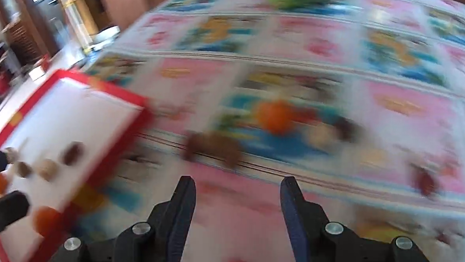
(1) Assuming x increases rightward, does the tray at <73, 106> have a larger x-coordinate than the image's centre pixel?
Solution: no
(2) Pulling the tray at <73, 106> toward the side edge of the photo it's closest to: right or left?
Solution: left
